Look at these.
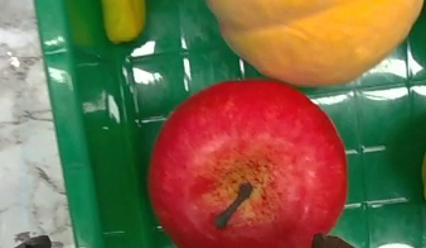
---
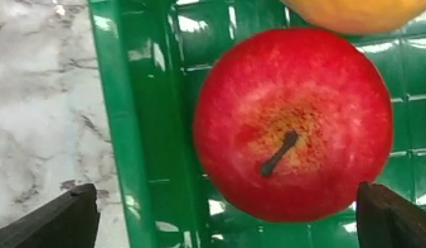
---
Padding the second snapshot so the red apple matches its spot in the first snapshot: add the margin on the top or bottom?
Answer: top
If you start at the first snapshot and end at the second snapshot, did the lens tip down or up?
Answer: down
